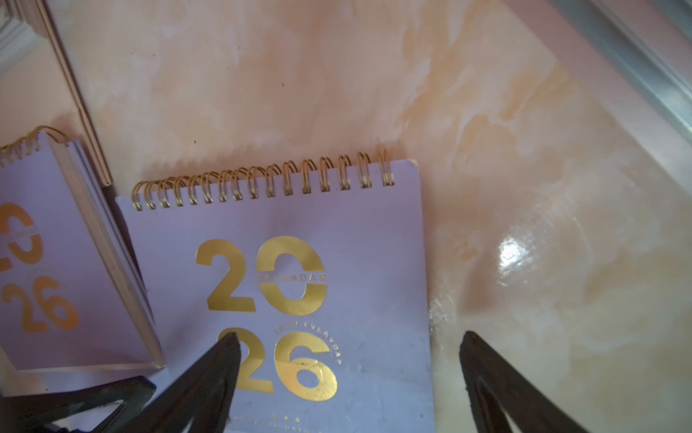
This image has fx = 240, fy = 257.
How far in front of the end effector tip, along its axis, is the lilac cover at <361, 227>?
27 mm from the fingertips.
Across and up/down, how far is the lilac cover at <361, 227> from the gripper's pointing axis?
It's 5 mm right and 35 mm up in the gripper's frame.
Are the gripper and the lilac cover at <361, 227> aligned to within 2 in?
yes
